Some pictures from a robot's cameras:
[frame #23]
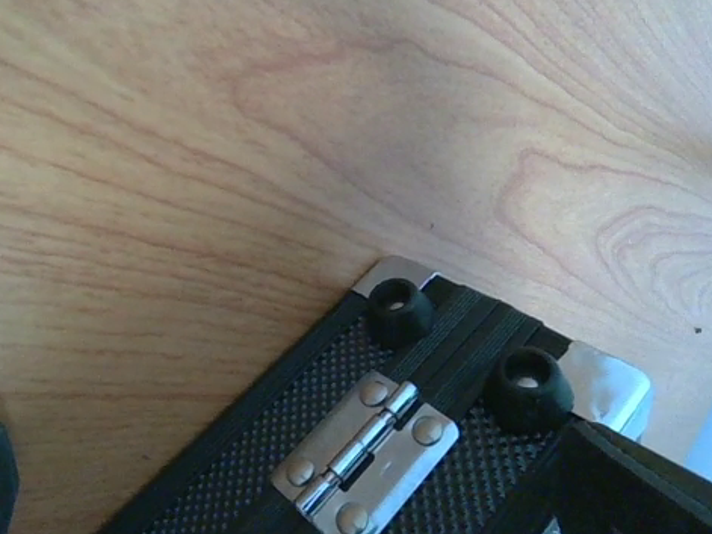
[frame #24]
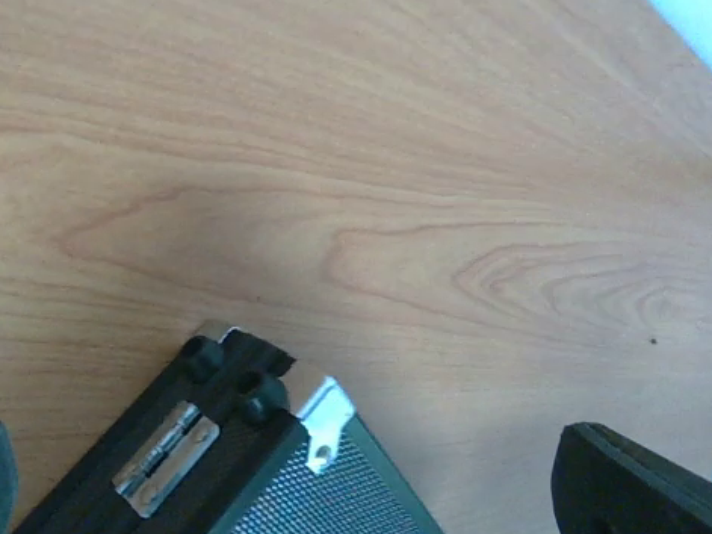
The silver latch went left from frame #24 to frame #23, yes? no
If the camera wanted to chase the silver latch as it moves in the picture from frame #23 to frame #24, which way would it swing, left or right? left
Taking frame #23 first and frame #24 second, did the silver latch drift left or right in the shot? left
